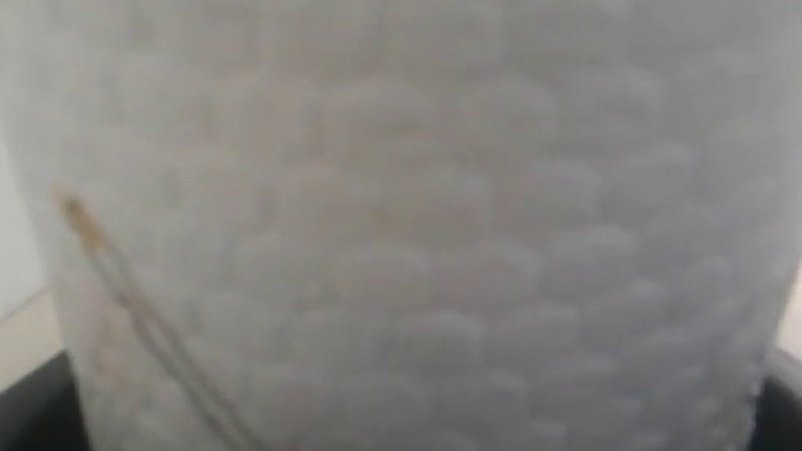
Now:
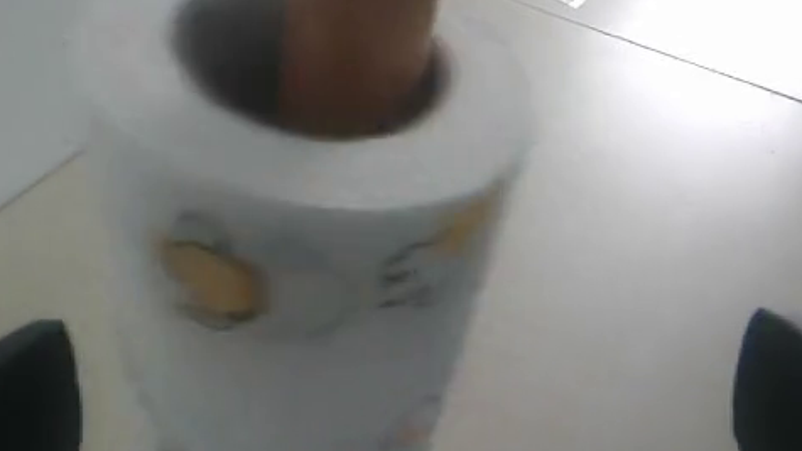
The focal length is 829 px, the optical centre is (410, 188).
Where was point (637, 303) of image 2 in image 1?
out of view
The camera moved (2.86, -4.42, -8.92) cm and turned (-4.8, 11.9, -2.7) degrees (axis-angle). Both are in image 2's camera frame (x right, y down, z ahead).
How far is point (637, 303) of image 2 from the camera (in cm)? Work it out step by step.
In image 1: out of view, so can't triangulate
Estimated depth ≈ 49.4 cm
